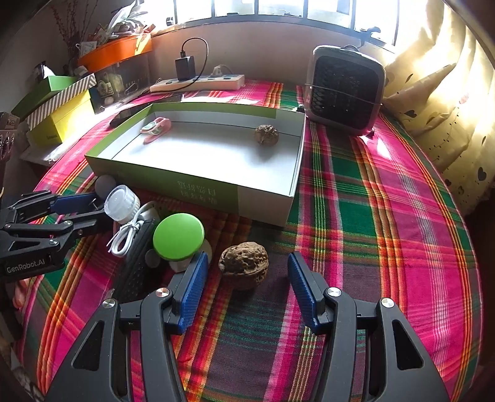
Input: In the real world, how wide is the walnut at (243, 264)? A rough figure will do.
Output: 3 cm
Input: Which one is closer up, the walnut at (243, 264) or the green-sided box at (208, 161)?
A: the green-sided box B: the walnut
Output: B: the walnut
Input: Camera-to-green disc at (179, 235) range?
A: 11 cm B: 3 cm C: 6 cm
Output: A: 11 cm
